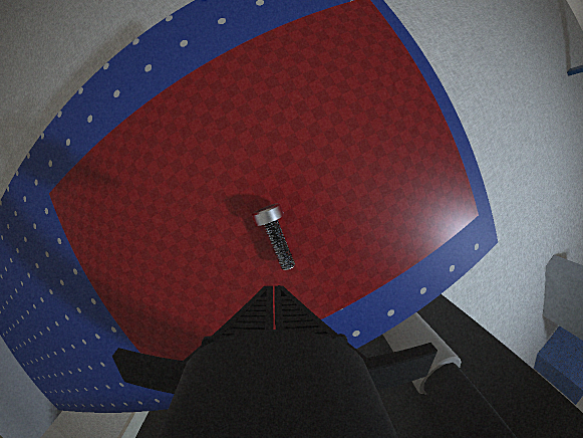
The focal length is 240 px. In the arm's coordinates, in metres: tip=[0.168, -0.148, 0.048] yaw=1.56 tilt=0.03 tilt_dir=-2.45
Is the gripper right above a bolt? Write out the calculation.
Bolt: pixel (275, 233)
Spot straight below the gripper: (275, 236)
Error right in the picture ≈ 0.000 m
Error up in the picture ≈ 0.004 m
Picture right, in the arm's axes = (cos(yaw), sin(yaw)) = (cos(1.56), sin(1.56)) = (0.011, 1.000)
Picture up, in the arm's axes = (-sin(yaw), cos(yaw)) = (-1.000, 0.011)
Move = error right · picture right + error up · picture up = 0.000 · (0.011, 1.000) + 0.004 · (-1.000, 0.011) = (-0.004, 0.000) m
Target = tip + move = (0.168, -0.148) + (-0.004, 0.000) = (0.164, -0.148) m
Distance to move = √((-0.004)² + 0.000²) = 0.004 m
Lined up (within 0.02 m)? 0.004 < 0.02, so yes
